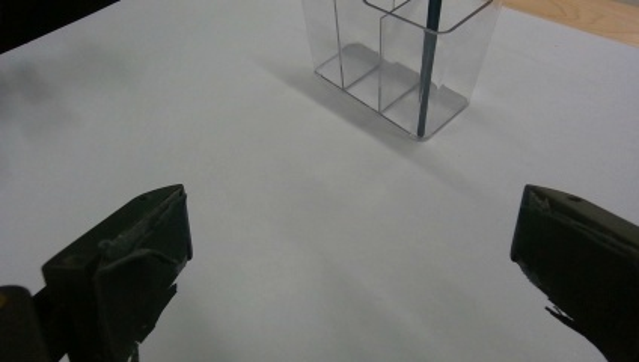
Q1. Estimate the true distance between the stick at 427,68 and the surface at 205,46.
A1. Roughly 256 mm

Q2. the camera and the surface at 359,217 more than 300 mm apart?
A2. No

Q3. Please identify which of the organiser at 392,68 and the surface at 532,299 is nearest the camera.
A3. The surface at 532,299

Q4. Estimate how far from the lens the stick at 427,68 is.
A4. Roughly 189 mm

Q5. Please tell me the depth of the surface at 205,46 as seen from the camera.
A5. Roughly 349 mm

